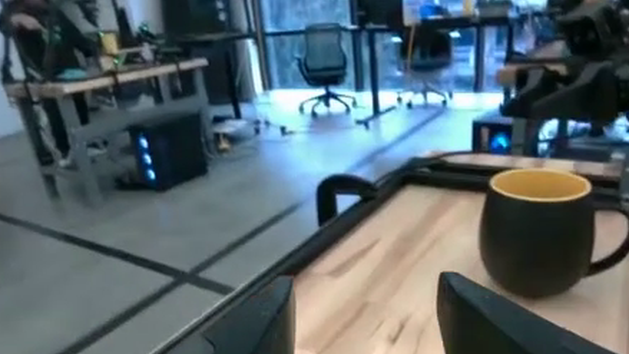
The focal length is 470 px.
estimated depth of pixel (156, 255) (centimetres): 219
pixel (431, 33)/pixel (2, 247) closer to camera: pixel (2, 247)
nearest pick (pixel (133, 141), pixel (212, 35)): pixel (133, 141)
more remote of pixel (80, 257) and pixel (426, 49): pixel (426, 49)
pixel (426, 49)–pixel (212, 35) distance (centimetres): 169
